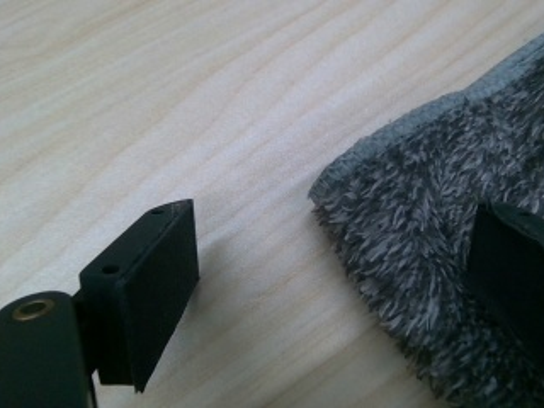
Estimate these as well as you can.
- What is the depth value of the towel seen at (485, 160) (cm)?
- 9.6 cm.
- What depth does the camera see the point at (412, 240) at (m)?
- 0.087 m.
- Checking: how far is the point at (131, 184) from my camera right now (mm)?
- 118 mm.
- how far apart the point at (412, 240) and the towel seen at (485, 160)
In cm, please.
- 3.3 cm.
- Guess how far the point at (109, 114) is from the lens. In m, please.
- 0.128 m.
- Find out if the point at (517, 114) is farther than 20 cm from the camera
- Nope.
